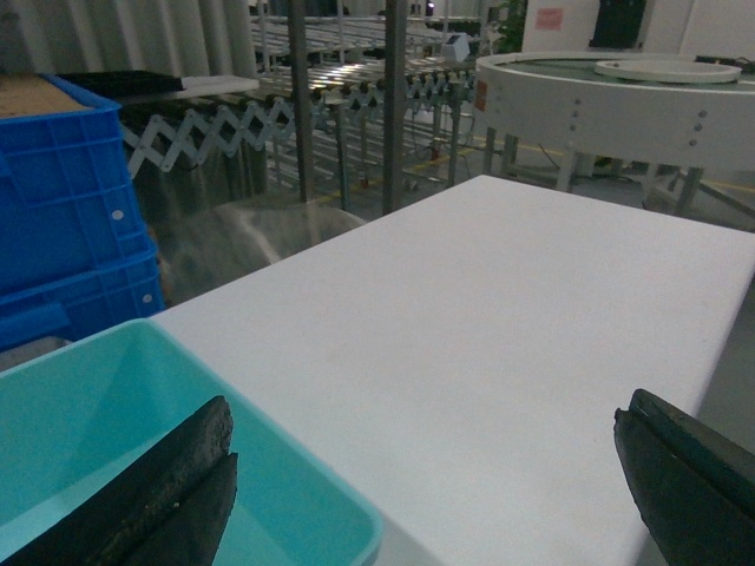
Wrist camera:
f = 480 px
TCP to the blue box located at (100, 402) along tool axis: 18.4 centimeters
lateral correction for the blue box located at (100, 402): Left
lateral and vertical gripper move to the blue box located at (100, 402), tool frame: Left 21.2 centimeters, down 17.2 centimeters
